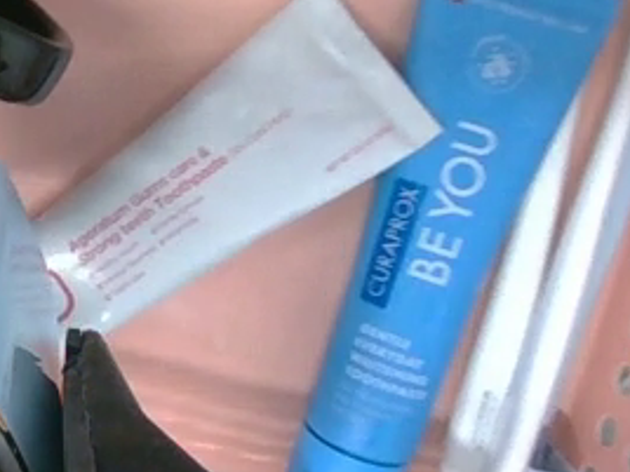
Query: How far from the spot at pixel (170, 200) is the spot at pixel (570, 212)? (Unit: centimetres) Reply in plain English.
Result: Somewhere around 10.1cm.
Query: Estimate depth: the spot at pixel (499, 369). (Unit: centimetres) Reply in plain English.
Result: About 29.0cm.
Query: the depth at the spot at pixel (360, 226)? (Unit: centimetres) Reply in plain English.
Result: Roughly 28.6cm.
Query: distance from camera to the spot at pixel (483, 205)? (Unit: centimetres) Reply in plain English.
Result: It's about 26.6cm away.
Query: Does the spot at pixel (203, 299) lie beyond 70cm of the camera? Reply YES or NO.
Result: NO
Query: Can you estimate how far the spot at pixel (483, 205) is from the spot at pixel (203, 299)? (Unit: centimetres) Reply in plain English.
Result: roughly 7.7cm
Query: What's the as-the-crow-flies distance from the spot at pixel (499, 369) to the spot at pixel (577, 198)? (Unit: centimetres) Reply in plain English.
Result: Looks like 4.9cm.
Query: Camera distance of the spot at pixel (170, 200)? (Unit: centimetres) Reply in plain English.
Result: Its depth is about 25.6cm.
